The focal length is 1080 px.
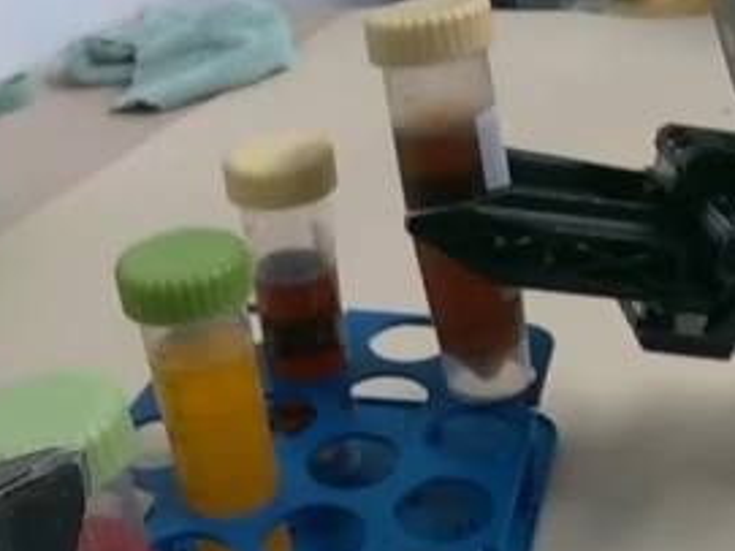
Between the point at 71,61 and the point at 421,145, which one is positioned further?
the point at 71,61

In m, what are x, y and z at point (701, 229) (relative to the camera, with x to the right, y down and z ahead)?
(0.090, -0.012, 0.292)

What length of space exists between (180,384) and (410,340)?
12.7cm

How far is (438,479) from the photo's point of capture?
11.48 inches

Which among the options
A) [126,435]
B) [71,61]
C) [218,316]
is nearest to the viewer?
[126,435]

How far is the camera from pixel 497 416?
1.040ft

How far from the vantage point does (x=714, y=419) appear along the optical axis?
37.1cm

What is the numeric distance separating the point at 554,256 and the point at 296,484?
0.310 feet

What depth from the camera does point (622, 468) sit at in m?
0.35

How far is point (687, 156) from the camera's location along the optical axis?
0.994 ft

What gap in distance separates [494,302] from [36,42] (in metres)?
0.68

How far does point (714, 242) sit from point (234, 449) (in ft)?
0.45

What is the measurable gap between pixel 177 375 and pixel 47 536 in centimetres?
17.9

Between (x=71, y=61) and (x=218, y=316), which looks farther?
(x=71, y=61)

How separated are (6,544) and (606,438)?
311mm

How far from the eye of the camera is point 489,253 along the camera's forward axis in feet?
0.95

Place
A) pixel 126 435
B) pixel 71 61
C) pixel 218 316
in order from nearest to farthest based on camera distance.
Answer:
1. pixel 126 435
2. pixel 218 316
3. pixel 71 61

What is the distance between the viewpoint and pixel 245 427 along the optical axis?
279 mm

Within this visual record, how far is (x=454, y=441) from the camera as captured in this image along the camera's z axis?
0.31m

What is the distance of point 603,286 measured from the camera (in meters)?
0.30

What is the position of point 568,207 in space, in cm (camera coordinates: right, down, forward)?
(5.4, -1.8, 29.5)

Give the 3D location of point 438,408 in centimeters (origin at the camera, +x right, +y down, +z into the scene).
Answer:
(2.1, 4.1, 32.1)
